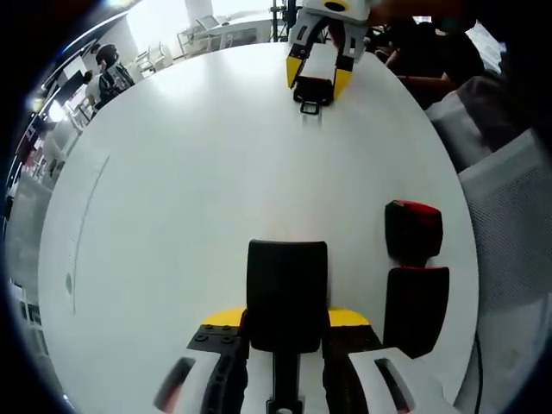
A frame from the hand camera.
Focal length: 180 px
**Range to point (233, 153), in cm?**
17.6 cm

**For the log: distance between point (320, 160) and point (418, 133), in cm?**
17.5 cm

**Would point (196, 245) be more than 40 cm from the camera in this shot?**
nope

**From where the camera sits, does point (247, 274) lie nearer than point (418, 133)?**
yep

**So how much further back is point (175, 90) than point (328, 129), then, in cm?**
6.1 cm

